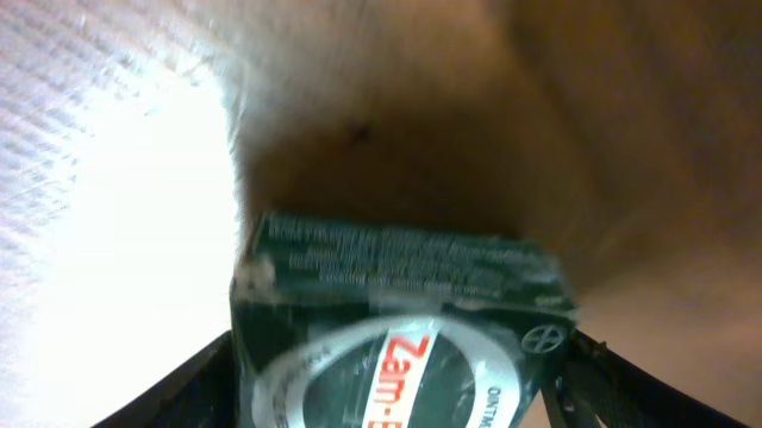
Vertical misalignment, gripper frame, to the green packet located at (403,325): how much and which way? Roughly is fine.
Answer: It's 1 inch up.
